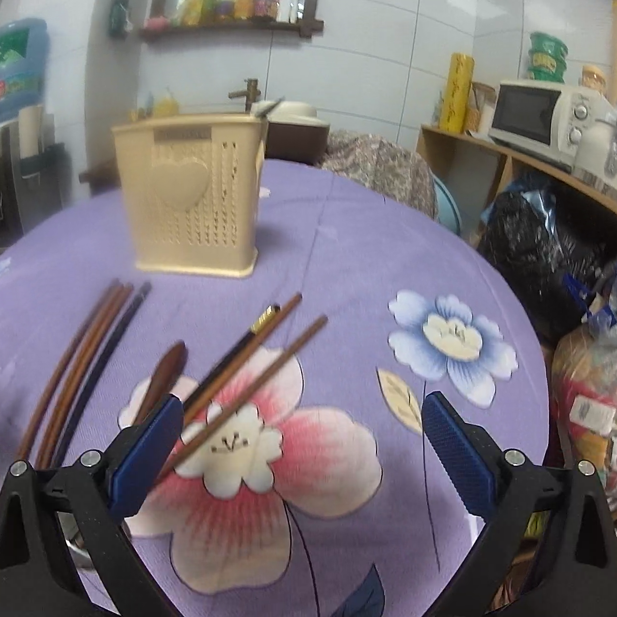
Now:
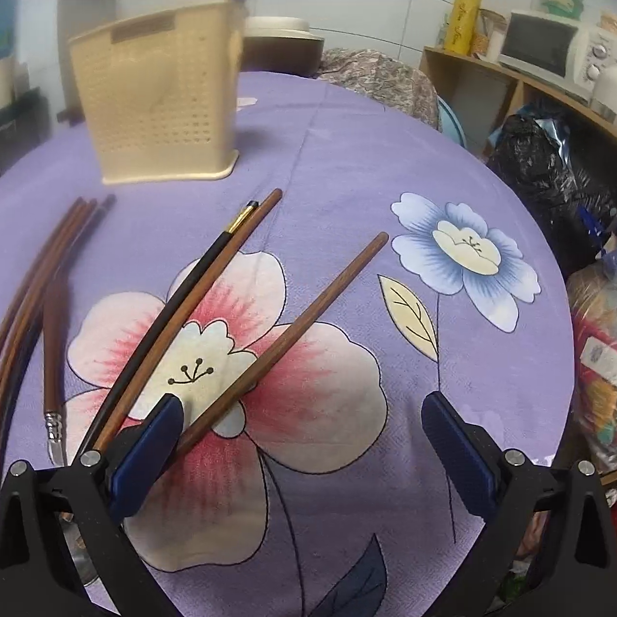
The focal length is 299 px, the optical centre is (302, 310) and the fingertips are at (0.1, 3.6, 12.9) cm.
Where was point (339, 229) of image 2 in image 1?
[344, 328]
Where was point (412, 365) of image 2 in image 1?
[402, 439]
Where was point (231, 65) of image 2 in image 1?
[256, 175]
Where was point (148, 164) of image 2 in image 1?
[180, 257]
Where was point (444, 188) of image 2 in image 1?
[435, 281]
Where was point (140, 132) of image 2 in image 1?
[176, 229]
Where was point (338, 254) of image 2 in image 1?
[343, 351]
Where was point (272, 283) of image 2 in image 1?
[292, 375]
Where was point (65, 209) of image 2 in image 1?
[102, 287]
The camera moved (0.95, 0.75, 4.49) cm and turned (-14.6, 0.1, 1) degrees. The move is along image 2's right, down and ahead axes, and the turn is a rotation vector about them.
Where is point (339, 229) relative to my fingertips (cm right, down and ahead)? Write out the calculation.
In image 1: (344, 328)
Lens distortion: too large to triangulate
Depth by eye ~ 20.1 cm
Right of the camera ~ 2.6 cm
Down from the camera ~ -5.6 cm
Offset = (right, down, depth) - fingertips = (2.6, -5.6, 20.1) - (0.1, 3.6, 12.9) = (2.5, -9.2, 7.2) cm
Between the fingers? no
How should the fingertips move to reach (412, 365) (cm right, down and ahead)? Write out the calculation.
In image 1: (402, 439)
Lens distortion: too large to triangulate
Depth by eye ~ 14.3 cm
Right of the camera ~ 5.6 cm
Down from the camera ~ 2.8 cm
Offset = (right, down, depth) - fingertips = (5.6, 2.8, 14.3) - (0.1, 3.6, 12.9) = (5.5, -0.8, 1.4) cm
Between the fingers? no
